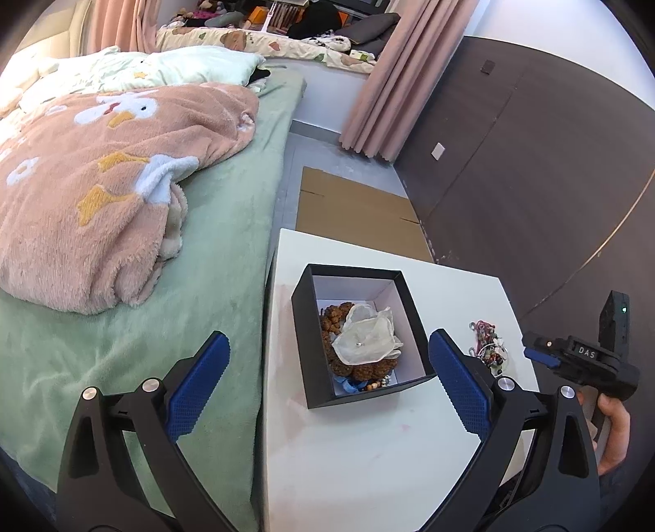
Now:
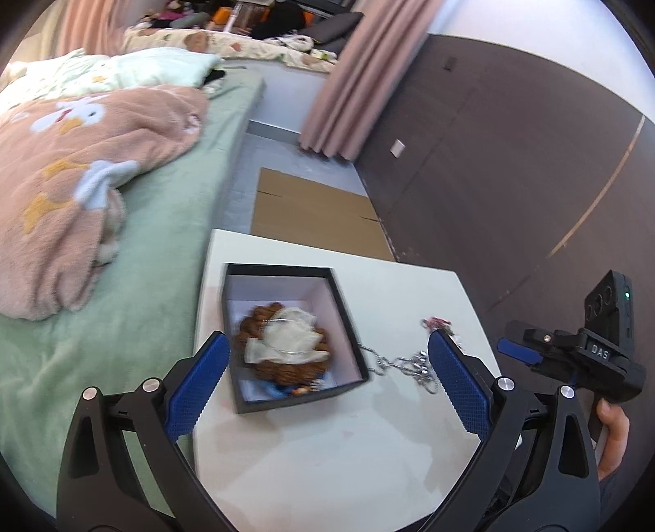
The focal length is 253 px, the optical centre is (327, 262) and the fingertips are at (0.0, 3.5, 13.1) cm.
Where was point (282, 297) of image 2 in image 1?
[353, 297]
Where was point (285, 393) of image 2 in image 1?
[358, 389]
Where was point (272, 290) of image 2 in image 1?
[345, 290]
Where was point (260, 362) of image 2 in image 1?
[340, 359]
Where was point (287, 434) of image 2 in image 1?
[352, 428]
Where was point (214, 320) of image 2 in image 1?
[285, 318]
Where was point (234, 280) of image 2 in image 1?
[315, 280]
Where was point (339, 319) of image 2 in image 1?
[406, 319]
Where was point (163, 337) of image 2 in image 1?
[234, 334]
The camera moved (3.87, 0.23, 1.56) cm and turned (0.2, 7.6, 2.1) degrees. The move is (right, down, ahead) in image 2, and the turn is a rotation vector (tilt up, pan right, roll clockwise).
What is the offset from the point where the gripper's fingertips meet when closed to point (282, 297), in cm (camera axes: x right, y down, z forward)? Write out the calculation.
In image 1: (353, 297)
Lens distortion: small
With the camera's turn undone = (353, 297) rotated by (-0.2, -7.6, -2.1) degrees = (321, 297)
Shift in x = 321 - 282 = 39 px
Pixels from centre = 321 - 327 = -6 px
Depth = (focal length * move right - pixels from centre * move ahead) / shift = (253 * 3.87 - (-6) * 1.56) / 39 = (979.11 - (-9.36)) / 39 = 988.47 / 39 = 25.3 cm
Right of the camera = (x - centre x) * depth / focal length = (282 - 327) * 25.3 / 253 = -4.5 cm
Down from the camera = (y - centre y) * depth / focal length = (297 - 262) * 25.3 / 253 = 3.5 cm
From the fingertips = (right, down, depth) - fingertips = (-4.5, 3.5, 25.3) - (0.0, 3.5, 13.1) = (-4.5, 0.0, 12.2) cm
Between the fingers? no
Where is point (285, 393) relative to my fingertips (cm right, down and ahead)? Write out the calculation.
In image 1: (358, 389)
Lens distortion: too large to triangulate
Estimated depth: about 18.5 cm
Right of the camera: about -3.5 cm
Down from the camera: about 10.7 cm
From the fingertips = (right, down, depth) - fingertips = (-3.5, 10.7, 18.5) - (0.0, 3.5, 13.1) = (-3.5, 7.2, 5.4) cm
Between the fingers? no
